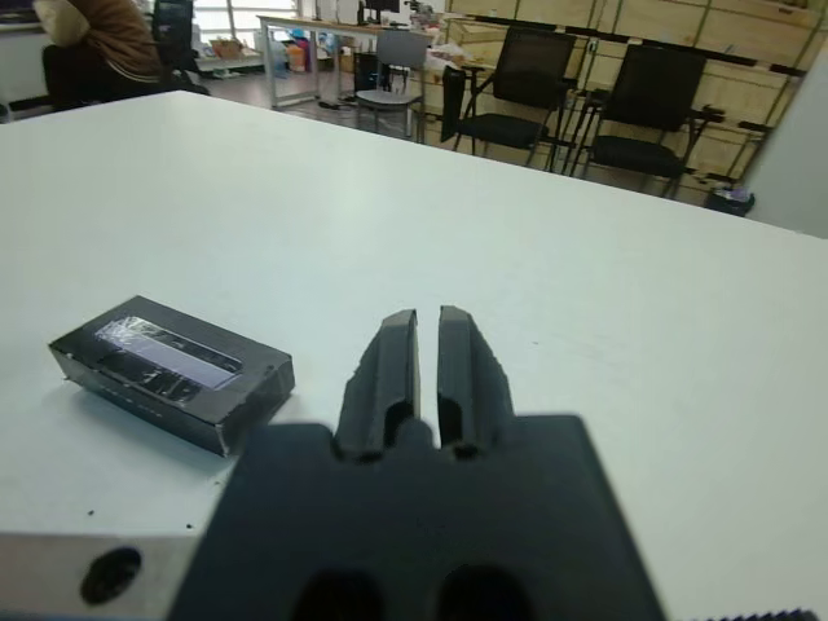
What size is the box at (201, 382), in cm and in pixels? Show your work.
True span ~ 12.2 cm
Endpoints: (72, 331), (274, 412)
Span in the image = sqrt((274 - 72)**2 + (412 - 331)**2) = 218 px
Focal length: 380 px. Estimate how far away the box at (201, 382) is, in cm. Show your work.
Depth = focal length * true span / span in the image = 380 * 12.2 / 218 = 21.3 cm
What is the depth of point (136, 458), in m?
0.185
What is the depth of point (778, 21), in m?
1.773
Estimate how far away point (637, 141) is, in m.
2.178
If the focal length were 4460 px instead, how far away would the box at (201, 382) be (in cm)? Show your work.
Depth = focal length * true span / span in the image = 4460 * 12.2 / 218 = 249.6 cm
